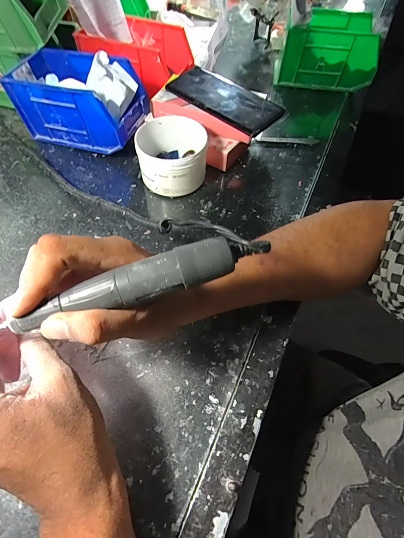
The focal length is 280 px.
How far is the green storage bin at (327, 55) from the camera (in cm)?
50.9
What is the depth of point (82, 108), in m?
0.378
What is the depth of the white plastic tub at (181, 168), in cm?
38.7
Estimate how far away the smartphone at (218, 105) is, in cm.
39.7
